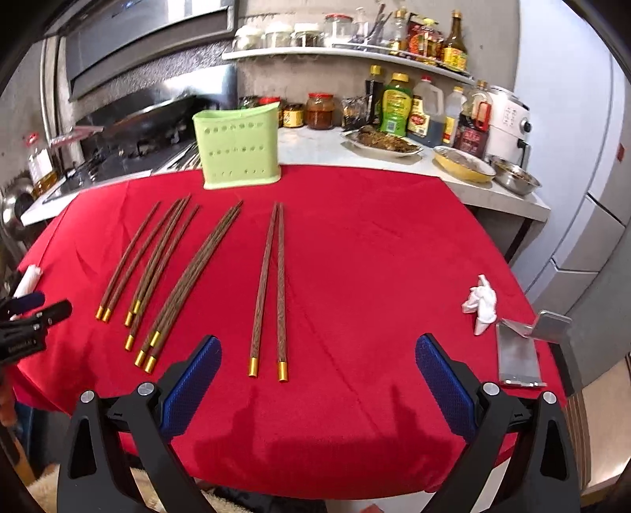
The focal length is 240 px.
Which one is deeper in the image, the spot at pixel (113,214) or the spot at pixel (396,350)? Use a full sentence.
As for the spot at pixel (396,350) and the spot at pixel (113,214), the farther away is the spot at pixel (113,214).

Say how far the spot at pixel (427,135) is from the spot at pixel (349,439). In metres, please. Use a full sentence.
The 3D distance between the spot at pixel (427,135) and the spot at pixel (349,439) comes to 0.853 meters.

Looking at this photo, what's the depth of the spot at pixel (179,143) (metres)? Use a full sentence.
The z-distance from the camera to the spot at pixel (179,143) is 0.613 meters.

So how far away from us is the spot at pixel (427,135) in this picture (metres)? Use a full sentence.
The estimated depth of the spot at pixel (427,135) from the camera is 0.671 meters.

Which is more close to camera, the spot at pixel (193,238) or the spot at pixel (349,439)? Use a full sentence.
Of the spot at pixel (193,238) and the spot at pixel (349,439), the one in front from the camera's view is the spot at pixel (349,439).

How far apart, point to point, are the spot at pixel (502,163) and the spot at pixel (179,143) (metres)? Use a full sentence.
The real-world distance between the spot at pixel (502,163) and the spot at pixel (179,143) is approximately 1.041 meters.

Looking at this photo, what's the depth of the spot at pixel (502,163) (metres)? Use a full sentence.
The image puts the spot at pixel (502,163) at a depth of 0.558 meters.

